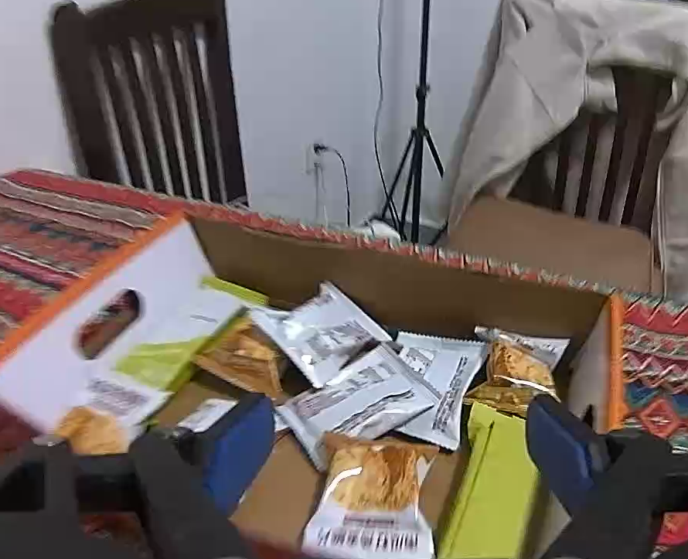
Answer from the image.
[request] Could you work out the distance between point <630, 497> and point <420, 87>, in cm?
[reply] About 166 centimetres
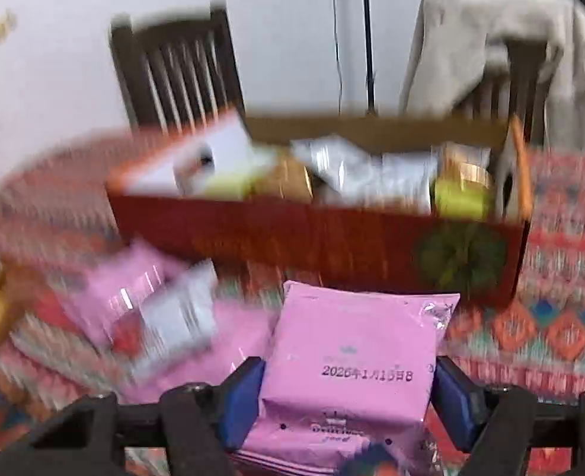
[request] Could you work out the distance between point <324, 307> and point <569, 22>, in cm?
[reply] About 113 centimetres
